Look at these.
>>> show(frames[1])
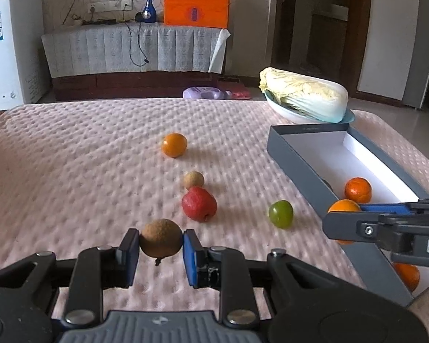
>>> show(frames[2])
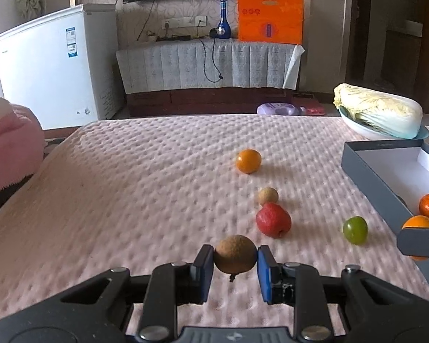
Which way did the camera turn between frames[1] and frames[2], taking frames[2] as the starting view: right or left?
right
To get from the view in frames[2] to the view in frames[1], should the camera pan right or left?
right
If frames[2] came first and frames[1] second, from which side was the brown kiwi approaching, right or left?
right
